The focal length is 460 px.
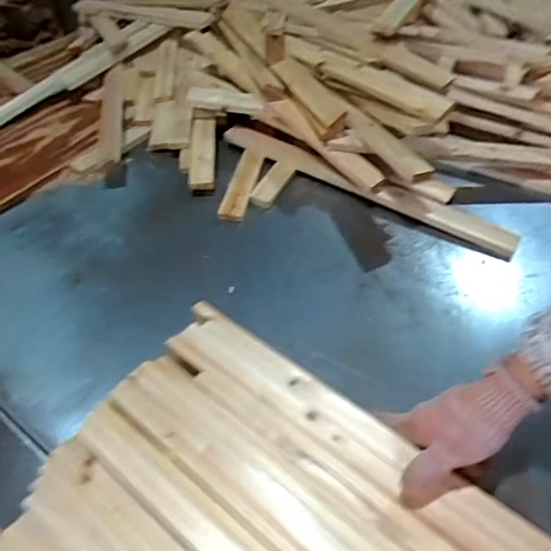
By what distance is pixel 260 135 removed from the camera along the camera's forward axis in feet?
2.845

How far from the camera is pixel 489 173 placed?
796 mm

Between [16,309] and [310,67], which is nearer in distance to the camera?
[16,309]

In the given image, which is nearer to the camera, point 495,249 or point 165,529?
point 165,529

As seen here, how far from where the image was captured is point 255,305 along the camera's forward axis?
0.637m

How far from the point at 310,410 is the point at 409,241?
34.7cm

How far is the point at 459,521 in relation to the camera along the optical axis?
0.428 metres

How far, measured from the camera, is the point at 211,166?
796 millimetres

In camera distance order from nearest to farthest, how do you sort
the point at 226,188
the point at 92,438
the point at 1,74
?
1. the point at 92,438
2. the point at 226,188
3. the point at 1,74

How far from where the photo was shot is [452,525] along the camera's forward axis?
42.5 cm

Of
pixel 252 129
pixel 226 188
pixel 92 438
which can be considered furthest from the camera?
pixel 252 129

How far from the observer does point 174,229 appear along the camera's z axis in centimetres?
73.3

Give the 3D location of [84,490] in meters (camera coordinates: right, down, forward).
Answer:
(-0.183, 0.206, 0.442)

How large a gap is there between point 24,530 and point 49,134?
0.746m

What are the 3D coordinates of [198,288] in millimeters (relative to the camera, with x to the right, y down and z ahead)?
(-110, 18, 655)

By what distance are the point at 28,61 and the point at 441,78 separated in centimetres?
106.2

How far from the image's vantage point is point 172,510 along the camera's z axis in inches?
16.97

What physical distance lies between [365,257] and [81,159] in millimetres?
550

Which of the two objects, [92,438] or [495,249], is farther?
[495,249]

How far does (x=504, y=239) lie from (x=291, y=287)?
34.9 cm

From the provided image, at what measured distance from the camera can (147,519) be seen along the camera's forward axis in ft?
1.400

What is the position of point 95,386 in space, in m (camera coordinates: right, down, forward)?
(-0.222, 0.137, 0.570)

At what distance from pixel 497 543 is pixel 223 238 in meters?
0.518
